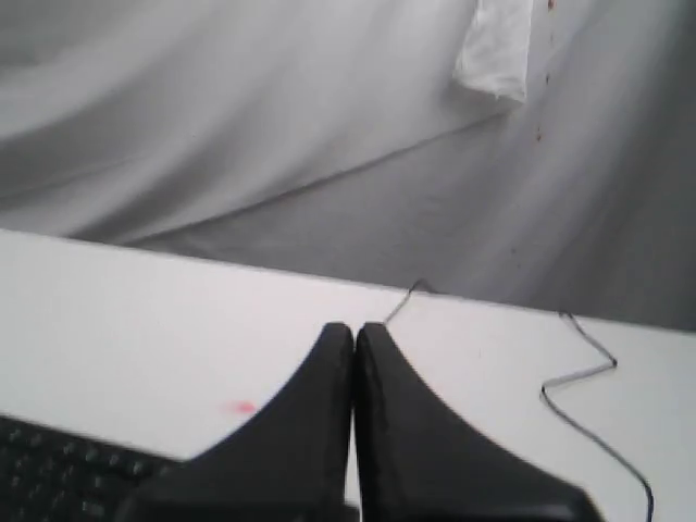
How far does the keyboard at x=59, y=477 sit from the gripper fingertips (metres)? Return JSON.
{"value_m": 0.317}
